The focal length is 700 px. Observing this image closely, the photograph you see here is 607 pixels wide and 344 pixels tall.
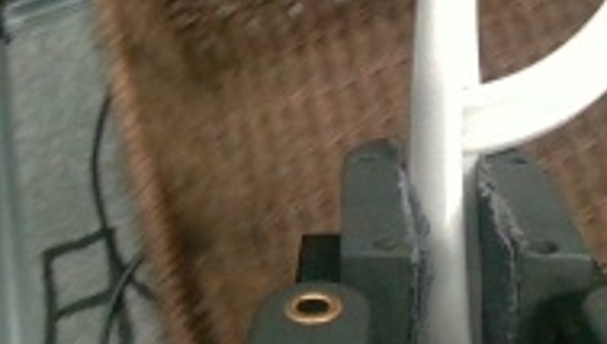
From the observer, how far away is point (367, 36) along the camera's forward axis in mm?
328

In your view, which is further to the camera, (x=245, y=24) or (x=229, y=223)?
(x=245, y=24)

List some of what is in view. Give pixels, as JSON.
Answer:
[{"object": "hanger", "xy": [444, 59]}]

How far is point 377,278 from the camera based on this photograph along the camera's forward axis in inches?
3.13

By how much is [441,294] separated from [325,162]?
0.214m

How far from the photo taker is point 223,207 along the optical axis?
301 millimetres

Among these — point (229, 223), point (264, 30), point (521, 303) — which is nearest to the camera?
point (521, 303)

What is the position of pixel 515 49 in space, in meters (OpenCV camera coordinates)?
(0.097, -0.056, 0.310)

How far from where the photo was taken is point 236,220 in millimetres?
298

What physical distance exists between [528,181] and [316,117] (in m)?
0.223

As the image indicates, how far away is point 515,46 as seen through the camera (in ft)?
1.021

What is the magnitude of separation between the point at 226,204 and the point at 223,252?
2.2 centimetres

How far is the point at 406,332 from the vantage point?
0.263 ft

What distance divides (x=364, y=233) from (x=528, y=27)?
26.2cm

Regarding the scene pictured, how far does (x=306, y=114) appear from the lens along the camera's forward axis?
0.315m

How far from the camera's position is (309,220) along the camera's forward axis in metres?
0.292

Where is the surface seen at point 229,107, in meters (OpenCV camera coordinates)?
(-0.033, -0.030, 0.324)
